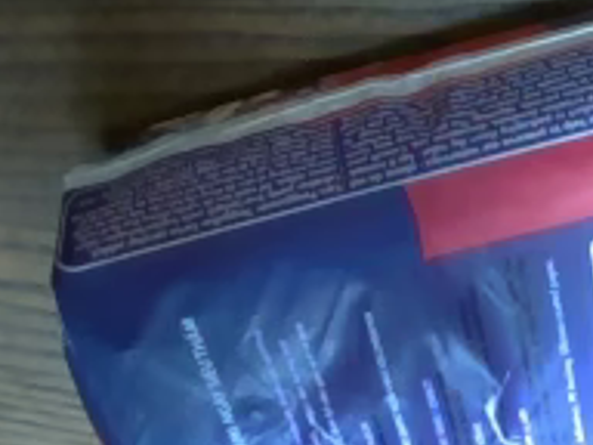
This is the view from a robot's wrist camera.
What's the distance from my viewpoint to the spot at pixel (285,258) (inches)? 6.3 in
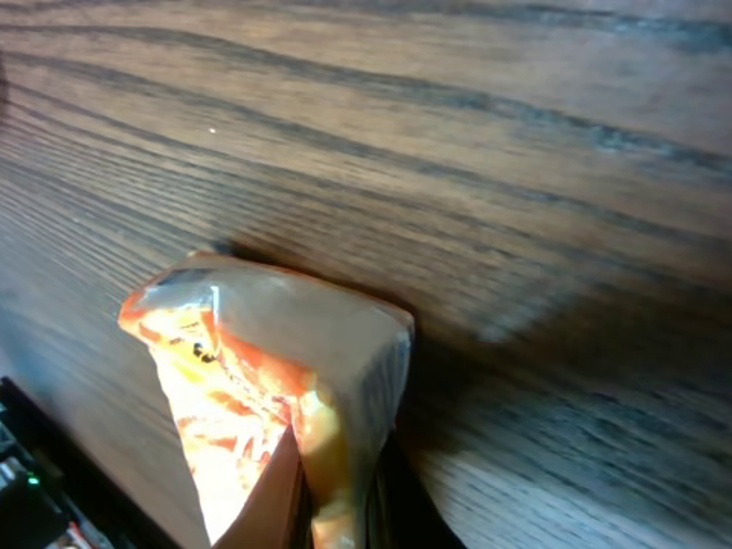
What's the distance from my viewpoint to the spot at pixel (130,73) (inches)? 3.6 in
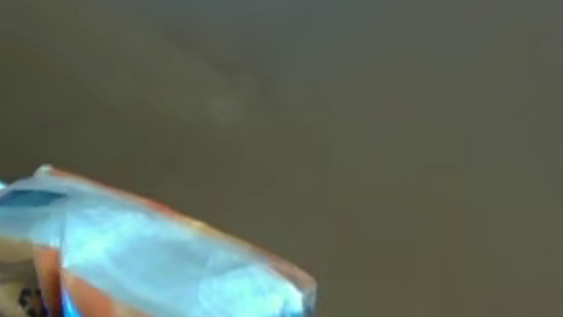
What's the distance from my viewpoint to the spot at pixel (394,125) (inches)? 9.1 in
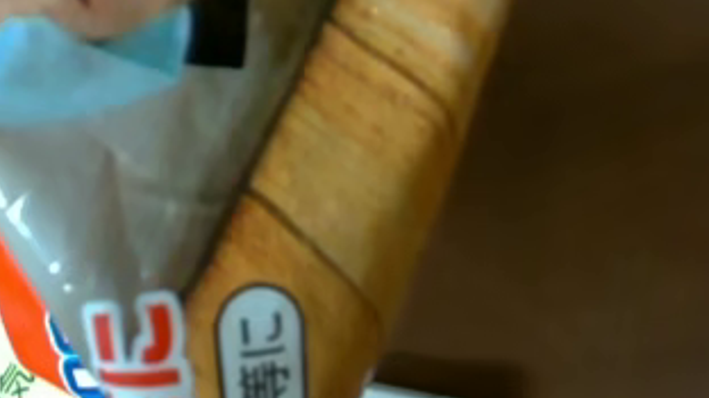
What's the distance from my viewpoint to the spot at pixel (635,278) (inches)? 9.1 in
